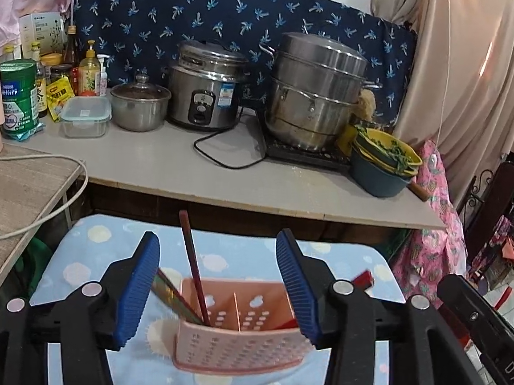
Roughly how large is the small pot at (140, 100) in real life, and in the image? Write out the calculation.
Real span ≈ 17.6 cm
Endpoints: (137, 74), (144, 132)
Span in the image = √((144 − 137)² + (132 − 74)²) = 58 px
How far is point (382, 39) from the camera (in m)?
0.886
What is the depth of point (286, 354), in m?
0.269
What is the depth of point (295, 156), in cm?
77.2
